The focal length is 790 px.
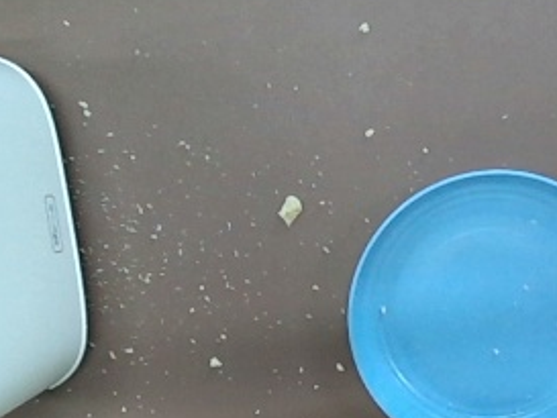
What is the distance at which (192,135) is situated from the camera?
556 millimetres

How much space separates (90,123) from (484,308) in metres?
0.297

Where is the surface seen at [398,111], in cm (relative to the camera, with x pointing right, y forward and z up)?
(8.2, 53.4, 6.6)

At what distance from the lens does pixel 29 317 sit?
1.577ft

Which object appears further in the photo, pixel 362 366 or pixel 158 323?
pixel 158 323

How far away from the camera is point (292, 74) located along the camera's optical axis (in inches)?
21.39

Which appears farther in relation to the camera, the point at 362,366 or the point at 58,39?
the point at 58,39

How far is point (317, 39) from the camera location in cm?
53.9

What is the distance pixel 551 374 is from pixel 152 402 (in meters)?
0.285

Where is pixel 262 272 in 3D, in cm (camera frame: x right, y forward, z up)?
(-1.0, 55.6, -4.5)

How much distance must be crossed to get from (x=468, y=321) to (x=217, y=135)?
0.213 metres

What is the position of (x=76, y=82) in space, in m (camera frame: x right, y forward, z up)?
(-0.134, 0.566, 0.084)

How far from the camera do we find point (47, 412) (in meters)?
0.586

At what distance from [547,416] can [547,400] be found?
11 mm

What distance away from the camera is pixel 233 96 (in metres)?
0.551

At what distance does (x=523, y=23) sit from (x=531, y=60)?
25 millimetres

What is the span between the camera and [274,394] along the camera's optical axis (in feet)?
1.840

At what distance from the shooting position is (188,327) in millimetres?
567

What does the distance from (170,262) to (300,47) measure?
0.172 m

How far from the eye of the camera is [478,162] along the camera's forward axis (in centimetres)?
52.8
